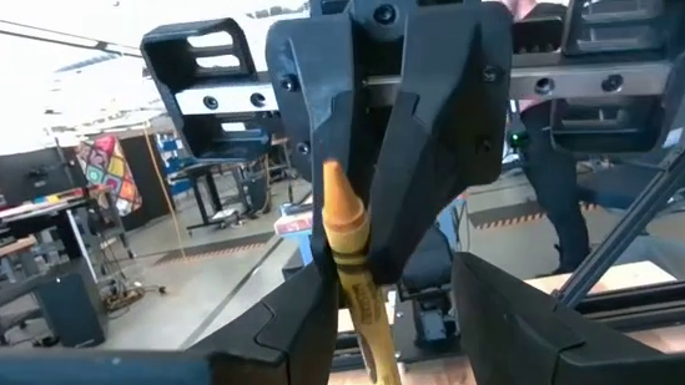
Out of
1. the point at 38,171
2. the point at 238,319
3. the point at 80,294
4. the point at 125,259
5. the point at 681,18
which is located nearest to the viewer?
the point at 238,319

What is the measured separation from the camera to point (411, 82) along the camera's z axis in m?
0.109

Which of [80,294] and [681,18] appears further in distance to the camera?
[80,294]

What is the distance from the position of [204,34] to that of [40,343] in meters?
3.979

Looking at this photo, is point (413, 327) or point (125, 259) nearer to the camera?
point (413, 327)

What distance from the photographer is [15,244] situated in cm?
314.5

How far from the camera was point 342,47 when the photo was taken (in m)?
0.120

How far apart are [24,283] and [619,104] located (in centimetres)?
383.5

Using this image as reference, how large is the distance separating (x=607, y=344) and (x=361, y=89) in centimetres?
9.4

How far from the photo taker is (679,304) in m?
0.480

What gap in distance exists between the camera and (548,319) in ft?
0.217

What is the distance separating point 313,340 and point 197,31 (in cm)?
11.7

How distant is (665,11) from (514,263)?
2799 millimetres

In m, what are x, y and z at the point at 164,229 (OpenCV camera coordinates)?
(-2.611, 0.554, 6.059)

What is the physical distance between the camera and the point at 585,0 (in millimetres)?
119

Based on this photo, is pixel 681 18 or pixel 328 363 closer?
pixel 328 363

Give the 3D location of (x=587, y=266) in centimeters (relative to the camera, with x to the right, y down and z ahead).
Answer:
(30.8, 9.3, 48.8)

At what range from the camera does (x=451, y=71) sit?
108 millimetres

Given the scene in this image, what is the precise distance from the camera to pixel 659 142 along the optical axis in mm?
132

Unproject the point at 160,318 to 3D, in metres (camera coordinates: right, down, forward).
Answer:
(-1.437, 1.000, 3.241)

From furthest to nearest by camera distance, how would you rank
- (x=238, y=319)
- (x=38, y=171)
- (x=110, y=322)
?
(x=38, y=171) > (x=110, y=322) > (x=238, y=319)

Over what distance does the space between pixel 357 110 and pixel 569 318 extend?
0.247 feet

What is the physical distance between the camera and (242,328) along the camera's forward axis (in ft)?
0.214
